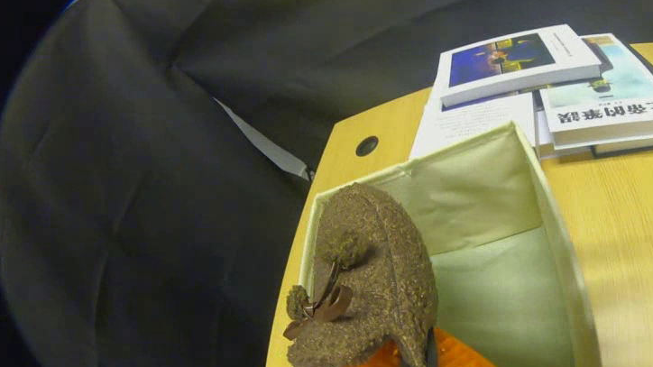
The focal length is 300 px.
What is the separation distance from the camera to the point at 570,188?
0.26 meters

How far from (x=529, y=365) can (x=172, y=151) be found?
2.825ft

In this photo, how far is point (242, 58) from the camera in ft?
2.43

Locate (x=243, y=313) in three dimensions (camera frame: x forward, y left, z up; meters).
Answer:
(0.731, 0.257, -0.389)

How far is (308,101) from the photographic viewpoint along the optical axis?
826 mm

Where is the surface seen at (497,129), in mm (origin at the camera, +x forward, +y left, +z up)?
(177, -114, 47)

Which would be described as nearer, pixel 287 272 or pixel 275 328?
pixel 275 328

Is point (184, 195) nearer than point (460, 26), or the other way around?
point (460, 26)

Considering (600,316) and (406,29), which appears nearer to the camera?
(600,316)

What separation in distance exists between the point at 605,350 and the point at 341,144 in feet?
2.30

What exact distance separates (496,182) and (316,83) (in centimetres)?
65.4

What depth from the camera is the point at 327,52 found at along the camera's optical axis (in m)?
0.68

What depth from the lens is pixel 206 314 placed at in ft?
2.16

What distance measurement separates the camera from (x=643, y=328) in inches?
4.39

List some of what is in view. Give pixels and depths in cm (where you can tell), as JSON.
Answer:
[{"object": "brown fuzzy shoe", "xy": [363, 279], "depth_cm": 12.9}, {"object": "open cream fabric storage box", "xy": [555, 243]}]

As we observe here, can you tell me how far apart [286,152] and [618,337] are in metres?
1.06

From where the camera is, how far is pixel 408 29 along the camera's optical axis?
1.858 feet

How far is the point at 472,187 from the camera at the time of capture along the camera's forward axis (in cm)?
22.8
